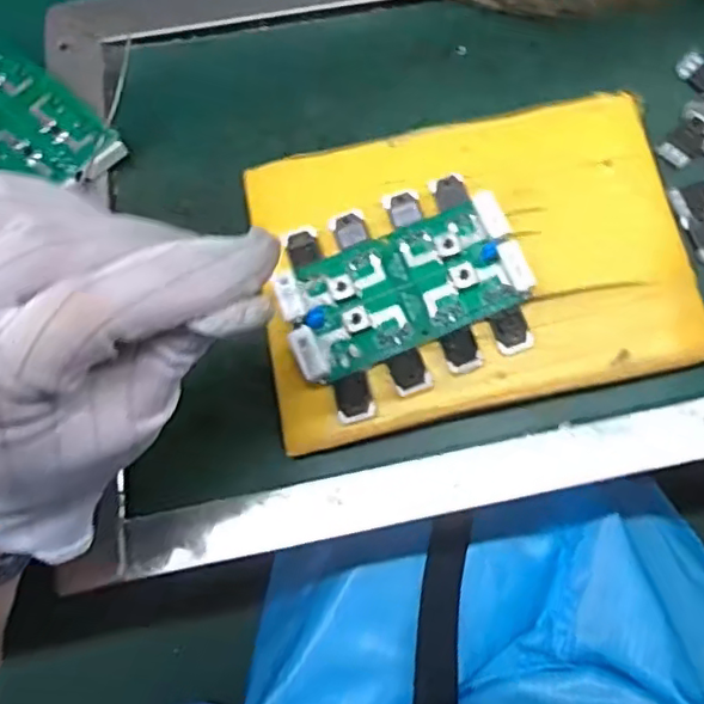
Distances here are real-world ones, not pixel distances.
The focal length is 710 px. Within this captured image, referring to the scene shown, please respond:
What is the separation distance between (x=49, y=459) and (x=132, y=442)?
0.021 meters

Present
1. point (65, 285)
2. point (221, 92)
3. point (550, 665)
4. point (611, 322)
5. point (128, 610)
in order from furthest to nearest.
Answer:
point (128, 610) → point (550, 665) → point (221, 92) → point (611, 322) → point (65, 285)

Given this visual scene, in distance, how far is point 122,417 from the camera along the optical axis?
0.228 m

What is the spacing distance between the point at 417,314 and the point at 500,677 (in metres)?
0.243

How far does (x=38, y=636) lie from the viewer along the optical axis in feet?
3.628

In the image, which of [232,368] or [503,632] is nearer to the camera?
[232,368]

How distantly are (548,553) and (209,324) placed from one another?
327 mm

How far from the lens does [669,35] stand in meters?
0.343

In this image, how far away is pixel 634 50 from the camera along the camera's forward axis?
1.137 feet

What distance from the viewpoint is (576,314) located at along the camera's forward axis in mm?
311

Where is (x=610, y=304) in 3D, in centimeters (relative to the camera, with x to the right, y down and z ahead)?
(11.9, -2.2, 31.1)

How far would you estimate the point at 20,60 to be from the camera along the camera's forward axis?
1.267ft

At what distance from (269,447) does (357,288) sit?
8.3cm

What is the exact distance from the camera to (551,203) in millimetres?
320

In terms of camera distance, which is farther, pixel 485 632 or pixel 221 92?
pixel 485 632

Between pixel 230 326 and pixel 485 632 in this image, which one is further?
pixel 485 632

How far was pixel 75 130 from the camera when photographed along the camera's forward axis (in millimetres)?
367

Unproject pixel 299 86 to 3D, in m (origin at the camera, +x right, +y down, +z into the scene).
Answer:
(-0.026, -0.141, 0.374)

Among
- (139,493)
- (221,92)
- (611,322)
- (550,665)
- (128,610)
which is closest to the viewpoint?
(611,322)

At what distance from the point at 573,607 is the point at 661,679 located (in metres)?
0.078

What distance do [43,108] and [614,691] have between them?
1.438ft

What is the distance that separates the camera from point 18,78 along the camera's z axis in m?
0.381

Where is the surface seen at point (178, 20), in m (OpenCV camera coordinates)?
(-0.093, -0.182, 0.394)
